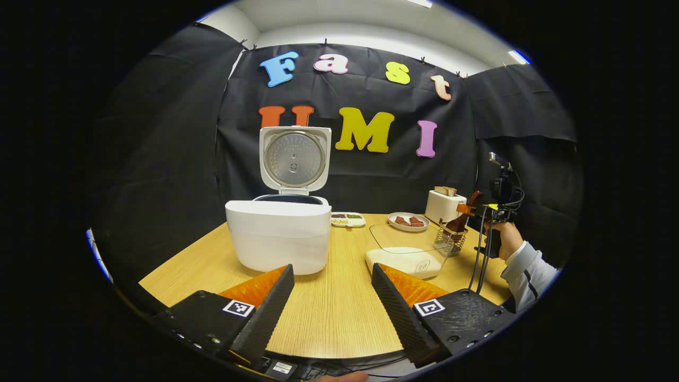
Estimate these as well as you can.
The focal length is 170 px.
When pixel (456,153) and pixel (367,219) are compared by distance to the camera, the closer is pixel (367,219).
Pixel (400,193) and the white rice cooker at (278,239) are 84 centimetres apart.
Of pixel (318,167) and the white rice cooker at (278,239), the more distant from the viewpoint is pixel (318,167).
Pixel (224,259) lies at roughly 33 centimetres from the camera.
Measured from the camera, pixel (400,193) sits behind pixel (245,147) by 16 centimetres.
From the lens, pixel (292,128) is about 46 centimetres away.
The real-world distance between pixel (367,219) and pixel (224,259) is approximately 60 centimetres.
